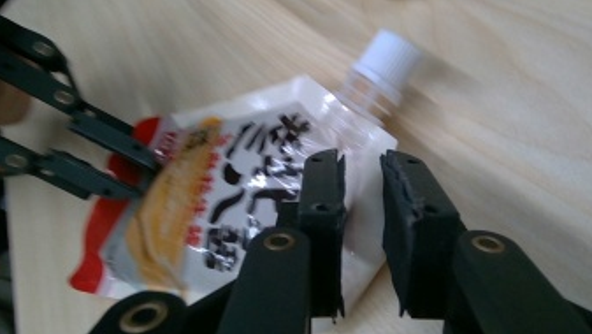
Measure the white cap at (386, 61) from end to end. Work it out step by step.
Actual size ≈ 1.8 cm
Opposite edges: (368, 47), (409, 78)
Size in pixels = √((409 - 368)² + (78 - 47)²) = 51 px
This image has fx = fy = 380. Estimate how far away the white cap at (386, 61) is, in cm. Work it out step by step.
Distance = focal length × actual size / size in pixels = 380 × 1.8 / 51 = 13.4 cm
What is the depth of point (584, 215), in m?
0.10
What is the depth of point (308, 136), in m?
0.14
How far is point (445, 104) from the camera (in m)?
0.13
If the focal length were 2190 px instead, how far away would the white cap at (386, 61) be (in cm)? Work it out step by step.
Distance = focal length × actual size / size in pixels = 2190 × 1.8 / 51 = 77.3 cm
